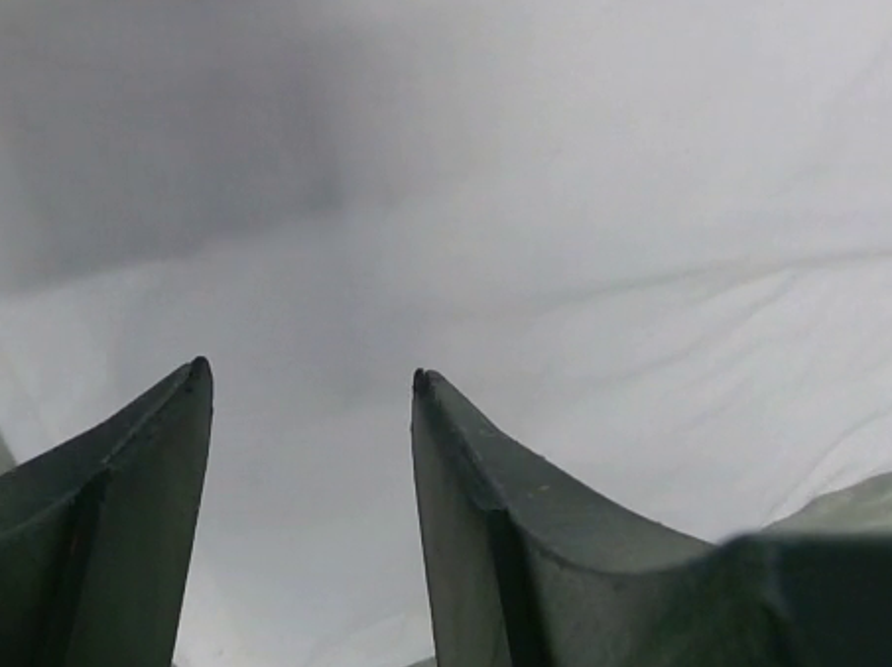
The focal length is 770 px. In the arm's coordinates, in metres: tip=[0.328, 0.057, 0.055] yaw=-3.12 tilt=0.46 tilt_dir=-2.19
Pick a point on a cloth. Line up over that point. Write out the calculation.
Cloth: pixel (572, 113)
Where the gripper would land: (263, 274)
Gap right in the image ≈ 0.078 m
Gap up in the image ≈ 0.034 m
Image right, in the arm's axes = (cos(yaw), sin(yaw)) = (cos(-3.12), sin(-3.12)) = (-1.000, -0.022)
Image up, in the arm's axes = (-sin(yaw), cos(yaw)) = (0.022, -1.000)
Move = gap right × image right + gap up × image up = 0.078 × (-1.000, -0.022) + 0.034 × (0.022, -1.000) = (-0.077, -0.036) m
Target = tip + move = (0.328, 0.057) + (-0.077, -0.036) = (0.251, 0.021) m
Length of the move = √((-0.077)² + (-0.036)²) = 0.085 m
Already lined up (within 0.02 m)? 0.085 ≥ 0.02, so no
